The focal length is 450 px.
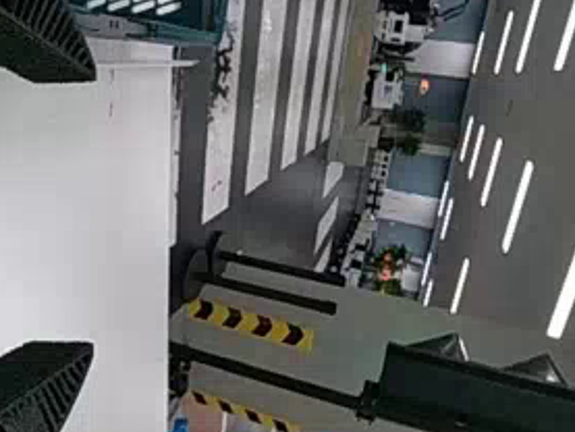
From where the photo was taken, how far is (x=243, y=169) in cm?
326.8

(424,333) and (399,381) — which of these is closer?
(399,381)

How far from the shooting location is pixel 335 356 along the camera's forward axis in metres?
2.623

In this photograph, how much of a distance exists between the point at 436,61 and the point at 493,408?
1384.2cm

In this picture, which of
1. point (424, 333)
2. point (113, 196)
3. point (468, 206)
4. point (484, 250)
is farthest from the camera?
point (468, 206)

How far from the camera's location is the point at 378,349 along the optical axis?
8.522 feet

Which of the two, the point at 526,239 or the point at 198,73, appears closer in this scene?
the point at 198,73

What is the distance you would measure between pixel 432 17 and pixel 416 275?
7.744 meters

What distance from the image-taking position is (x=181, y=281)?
2.618 meters

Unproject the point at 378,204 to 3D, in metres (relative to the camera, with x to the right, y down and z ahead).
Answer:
(2.925, -0.372, 14.724)

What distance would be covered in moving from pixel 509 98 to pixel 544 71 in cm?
187.7

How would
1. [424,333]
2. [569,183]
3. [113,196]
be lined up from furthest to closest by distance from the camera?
[569,183] > [424,333] > [113,196]

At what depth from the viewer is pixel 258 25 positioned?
9.707 feet

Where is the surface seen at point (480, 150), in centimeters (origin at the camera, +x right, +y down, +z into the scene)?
(405.9, -138.4, 968.4)

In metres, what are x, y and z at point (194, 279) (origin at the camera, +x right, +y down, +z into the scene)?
(-0.563, 0.381, 2.686)

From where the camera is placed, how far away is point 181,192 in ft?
7.868

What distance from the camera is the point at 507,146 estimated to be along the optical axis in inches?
293.95

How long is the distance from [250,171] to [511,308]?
387.0cm

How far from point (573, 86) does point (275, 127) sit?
11.361 feet

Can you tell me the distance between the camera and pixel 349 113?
692.3 centimetres

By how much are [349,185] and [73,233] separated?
10259 mm

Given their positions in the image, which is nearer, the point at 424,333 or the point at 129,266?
the point at 129,266

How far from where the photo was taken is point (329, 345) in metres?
2.617
